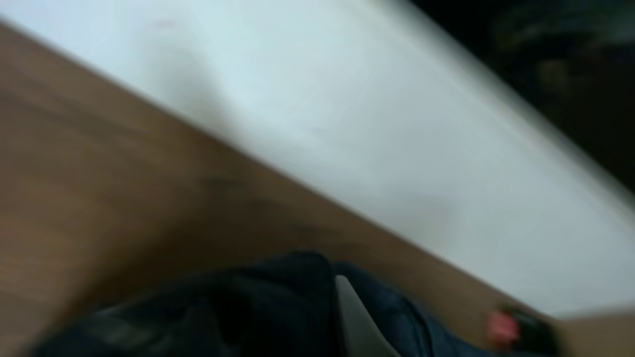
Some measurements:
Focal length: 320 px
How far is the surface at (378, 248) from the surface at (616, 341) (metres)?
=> 0.714m
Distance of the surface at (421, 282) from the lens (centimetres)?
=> 73.2cm
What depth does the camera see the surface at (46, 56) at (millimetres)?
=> 512mm
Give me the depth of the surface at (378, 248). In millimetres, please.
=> 706mm
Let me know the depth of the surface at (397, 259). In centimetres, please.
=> 72.3cm
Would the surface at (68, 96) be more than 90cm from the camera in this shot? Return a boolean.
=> false
